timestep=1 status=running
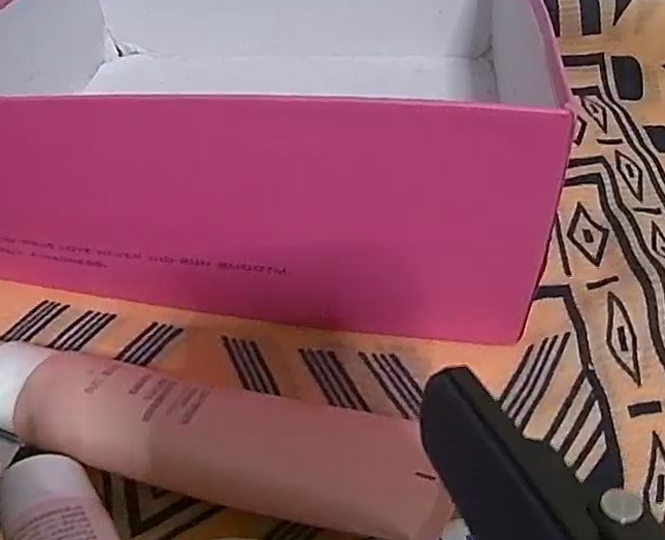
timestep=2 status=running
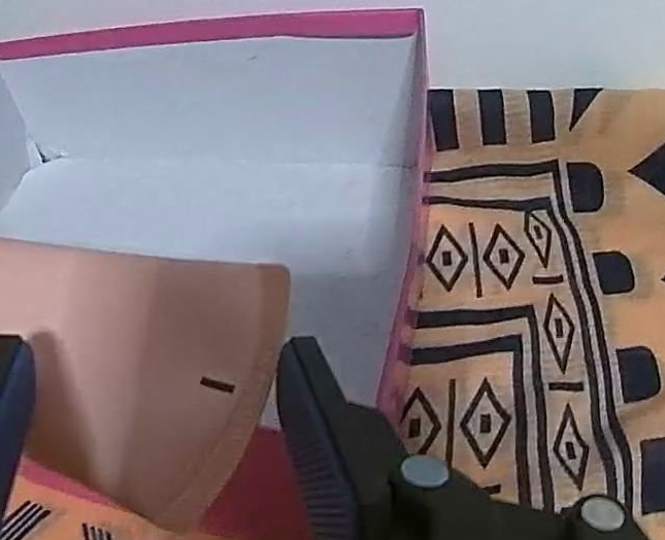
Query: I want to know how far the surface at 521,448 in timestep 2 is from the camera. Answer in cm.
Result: Around 25.6 cm
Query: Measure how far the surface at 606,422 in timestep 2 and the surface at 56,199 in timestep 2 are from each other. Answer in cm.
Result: Around 36.2 cm
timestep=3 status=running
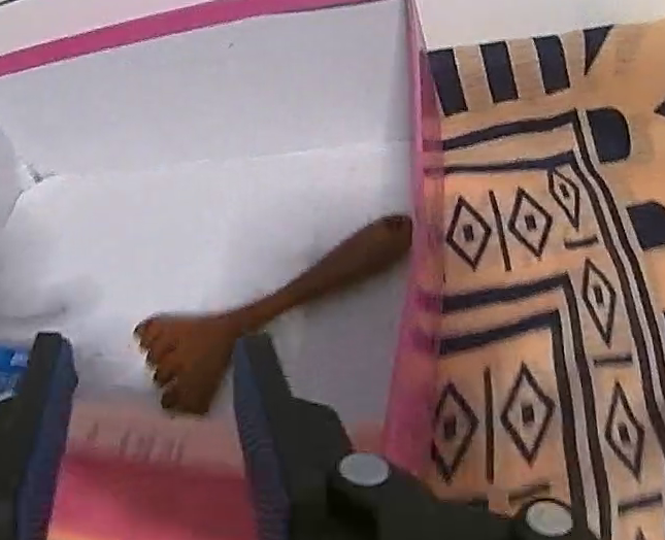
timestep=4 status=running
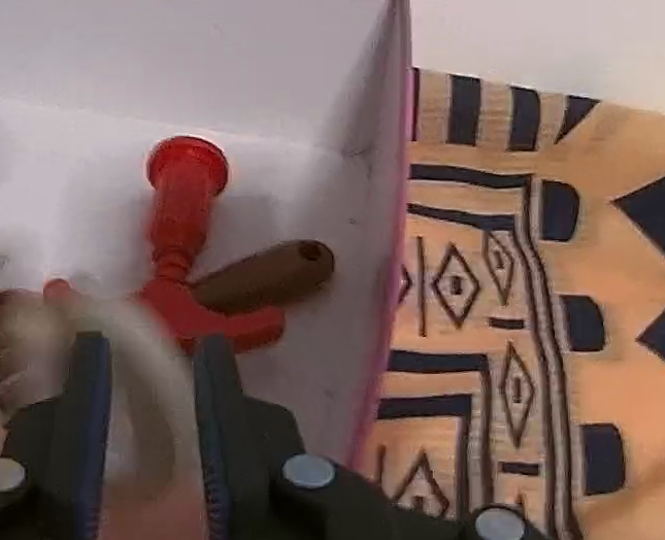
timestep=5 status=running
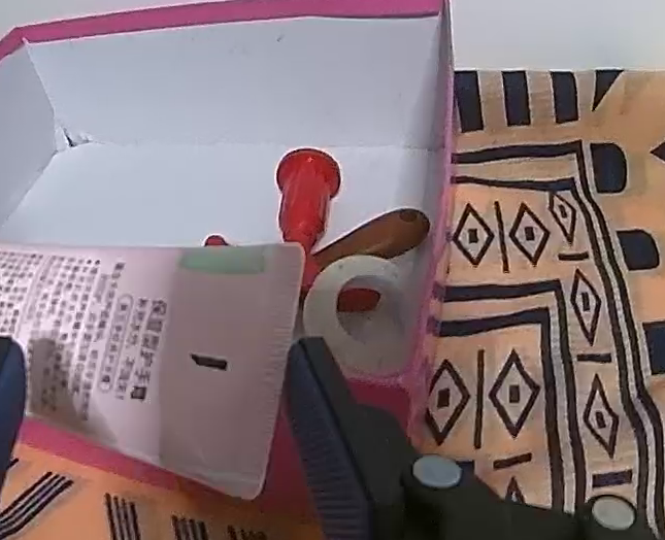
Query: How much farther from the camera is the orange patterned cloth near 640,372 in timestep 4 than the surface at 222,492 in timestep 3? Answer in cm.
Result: 11.3 cm
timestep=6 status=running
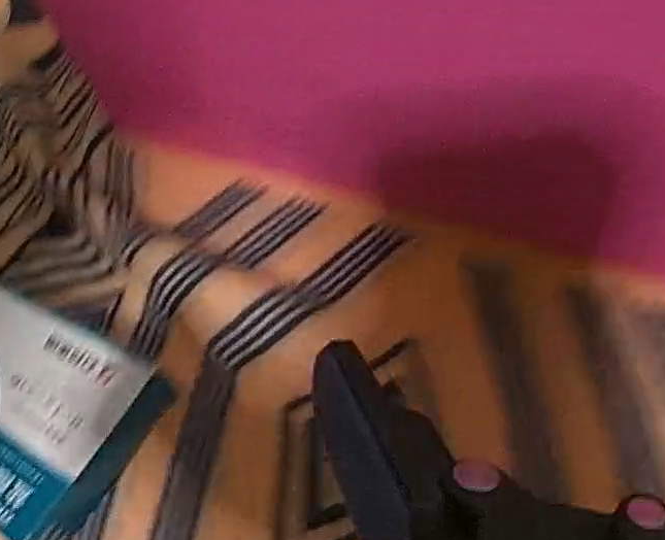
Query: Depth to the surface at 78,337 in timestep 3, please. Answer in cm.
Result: Around 31.3 cm
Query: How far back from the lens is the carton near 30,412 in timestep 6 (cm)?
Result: Around 16.3 cm
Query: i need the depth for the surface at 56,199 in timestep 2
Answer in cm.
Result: Around 40.0 cm
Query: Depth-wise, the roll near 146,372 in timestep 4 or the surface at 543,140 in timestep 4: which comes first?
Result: The roll near 146,372 in timestep 4
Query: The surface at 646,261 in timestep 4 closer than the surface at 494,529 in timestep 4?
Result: No
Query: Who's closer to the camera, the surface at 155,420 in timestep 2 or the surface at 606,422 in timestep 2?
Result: The surface at 155,420 in timestep 2
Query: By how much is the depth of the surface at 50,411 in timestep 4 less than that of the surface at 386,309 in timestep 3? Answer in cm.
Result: 19.4 cm
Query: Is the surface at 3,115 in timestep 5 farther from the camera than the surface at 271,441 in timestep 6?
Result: Yes
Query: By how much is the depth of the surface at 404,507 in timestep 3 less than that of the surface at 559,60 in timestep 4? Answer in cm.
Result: 21.3 cm
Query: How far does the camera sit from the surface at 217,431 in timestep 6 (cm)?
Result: Around 17.3 cm
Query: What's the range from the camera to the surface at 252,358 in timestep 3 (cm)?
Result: Around 11.1 cm
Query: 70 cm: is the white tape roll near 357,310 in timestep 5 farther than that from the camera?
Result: No
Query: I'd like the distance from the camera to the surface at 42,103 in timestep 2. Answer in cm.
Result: Around 39.3 cm
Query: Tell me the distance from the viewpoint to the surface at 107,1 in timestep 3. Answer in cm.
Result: Around 34.8 cm
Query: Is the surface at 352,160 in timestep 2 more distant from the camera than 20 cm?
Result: Yes
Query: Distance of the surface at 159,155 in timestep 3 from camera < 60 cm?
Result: Yes
